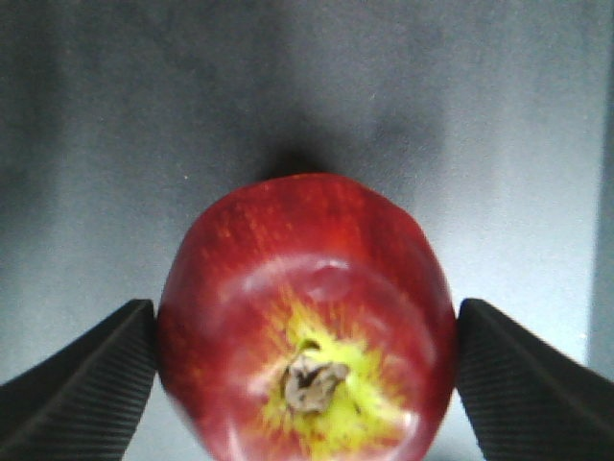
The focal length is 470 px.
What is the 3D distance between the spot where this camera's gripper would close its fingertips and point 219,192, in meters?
0.069

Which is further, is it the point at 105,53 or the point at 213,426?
the point at 105,53

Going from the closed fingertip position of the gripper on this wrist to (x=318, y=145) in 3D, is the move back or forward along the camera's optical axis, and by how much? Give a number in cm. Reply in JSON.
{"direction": "forward", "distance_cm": 4.5}

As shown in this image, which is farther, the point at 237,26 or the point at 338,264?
the point at 237,26

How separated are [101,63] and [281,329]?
0.114 metres

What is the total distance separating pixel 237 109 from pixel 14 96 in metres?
0.073

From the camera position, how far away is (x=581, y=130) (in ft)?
0.558

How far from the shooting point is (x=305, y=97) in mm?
162

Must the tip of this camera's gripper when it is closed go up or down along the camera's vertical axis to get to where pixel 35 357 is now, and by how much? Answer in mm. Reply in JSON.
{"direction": "down", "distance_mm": 21}

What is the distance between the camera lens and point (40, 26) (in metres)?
0.154

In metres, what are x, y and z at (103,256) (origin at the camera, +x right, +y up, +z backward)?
(-0.074, -0.014, -0.169)

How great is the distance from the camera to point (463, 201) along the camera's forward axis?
0.172m

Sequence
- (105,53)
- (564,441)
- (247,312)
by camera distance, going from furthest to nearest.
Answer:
(105,53), (247,312), (564,441)

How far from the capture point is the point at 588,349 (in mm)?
187

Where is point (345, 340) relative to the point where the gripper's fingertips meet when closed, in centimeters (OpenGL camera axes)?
(0.7, 0.4, 2.1)

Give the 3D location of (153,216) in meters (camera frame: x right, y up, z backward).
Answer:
(-0.056, 0.001, -0.167)

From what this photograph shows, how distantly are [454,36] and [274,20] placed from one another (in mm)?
60

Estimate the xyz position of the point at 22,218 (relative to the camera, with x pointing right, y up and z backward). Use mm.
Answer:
(-100, 0, -165)

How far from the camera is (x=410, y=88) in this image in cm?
16.4

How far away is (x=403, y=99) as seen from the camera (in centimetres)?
16.4

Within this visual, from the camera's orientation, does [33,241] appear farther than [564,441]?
Yes

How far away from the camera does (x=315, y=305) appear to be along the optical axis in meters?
0.098

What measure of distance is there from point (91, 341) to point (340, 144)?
103mm

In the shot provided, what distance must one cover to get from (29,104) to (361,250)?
12.7 cm

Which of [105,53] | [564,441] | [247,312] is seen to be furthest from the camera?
[105,53]

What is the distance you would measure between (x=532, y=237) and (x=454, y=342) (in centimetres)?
8.6

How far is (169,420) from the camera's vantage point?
182 millimetres
